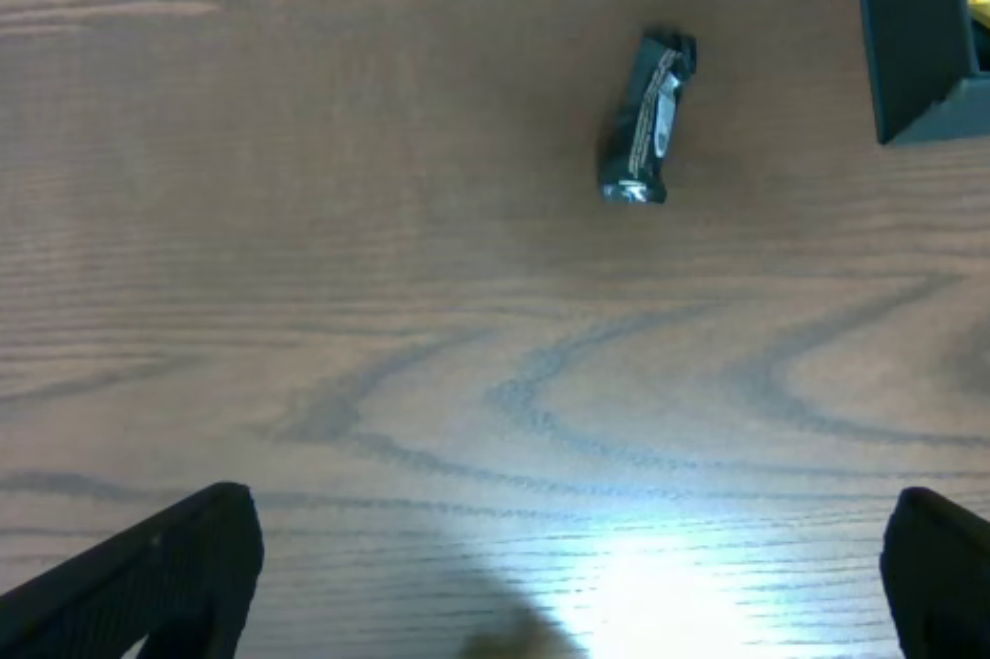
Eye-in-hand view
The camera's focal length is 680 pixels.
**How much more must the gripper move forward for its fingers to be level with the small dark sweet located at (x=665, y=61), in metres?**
That'd be 0.249 m.

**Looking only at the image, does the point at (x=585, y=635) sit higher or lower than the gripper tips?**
The point at (x=585, y=635) is lower in the image.

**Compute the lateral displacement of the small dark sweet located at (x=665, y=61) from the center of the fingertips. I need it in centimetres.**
Probably 4.5 cm to the right.

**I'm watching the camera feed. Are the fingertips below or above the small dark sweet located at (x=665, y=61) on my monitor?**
The fingertips appear below the small dark sweet located at (x=665, y=61) in the picture.

